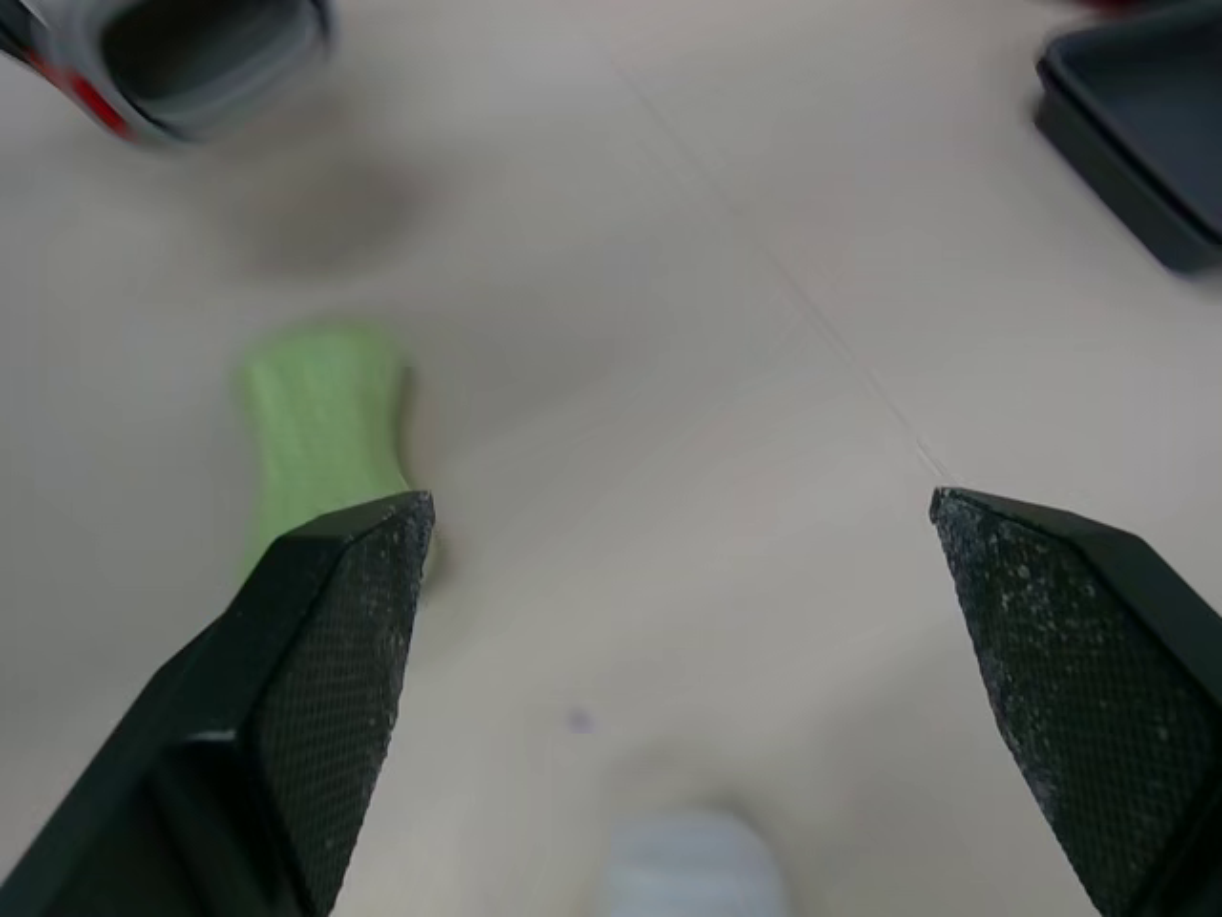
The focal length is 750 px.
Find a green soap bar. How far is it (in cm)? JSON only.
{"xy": [325, 383], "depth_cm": 20.4}
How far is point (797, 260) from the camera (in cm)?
25.1
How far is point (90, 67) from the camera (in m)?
0.167
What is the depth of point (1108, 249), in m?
0.266
